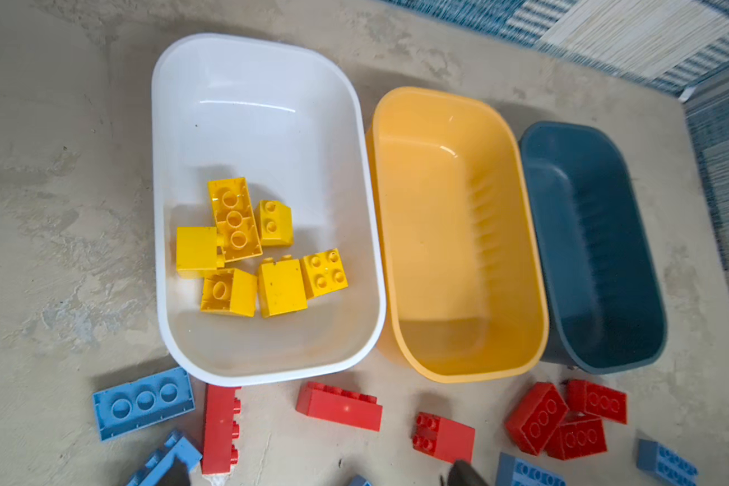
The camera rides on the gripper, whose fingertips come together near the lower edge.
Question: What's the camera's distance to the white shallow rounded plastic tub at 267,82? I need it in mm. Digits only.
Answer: 338

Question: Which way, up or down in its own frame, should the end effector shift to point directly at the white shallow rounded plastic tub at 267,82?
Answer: up

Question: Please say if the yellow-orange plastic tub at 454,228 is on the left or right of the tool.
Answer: right

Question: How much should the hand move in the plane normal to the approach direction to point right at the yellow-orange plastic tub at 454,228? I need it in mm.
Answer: right: 138 / down: 60

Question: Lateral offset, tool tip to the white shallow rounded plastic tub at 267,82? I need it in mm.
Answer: left: 50

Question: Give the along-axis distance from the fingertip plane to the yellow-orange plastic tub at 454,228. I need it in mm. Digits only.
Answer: 308

